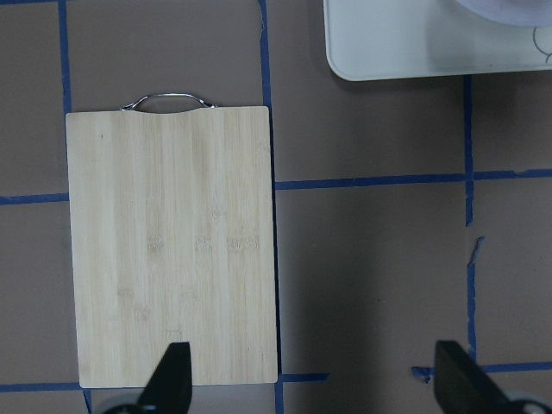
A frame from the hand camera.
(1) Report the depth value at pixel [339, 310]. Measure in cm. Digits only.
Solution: 49.0
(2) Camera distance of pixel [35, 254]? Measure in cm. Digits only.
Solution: 48.9
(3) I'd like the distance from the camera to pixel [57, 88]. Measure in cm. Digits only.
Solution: 48.0
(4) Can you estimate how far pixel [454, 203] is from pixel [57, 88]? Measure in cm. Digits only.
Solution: 49.7
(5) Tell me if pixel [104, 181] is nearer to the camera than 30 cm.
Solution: no
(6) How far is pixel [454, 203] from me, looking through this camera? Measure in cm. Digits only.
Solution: 48.0
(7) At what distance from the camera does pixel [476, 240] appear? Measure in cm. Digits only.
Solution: 48.2
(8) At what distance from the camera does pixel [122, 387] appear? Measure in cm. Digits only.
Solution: 49.1
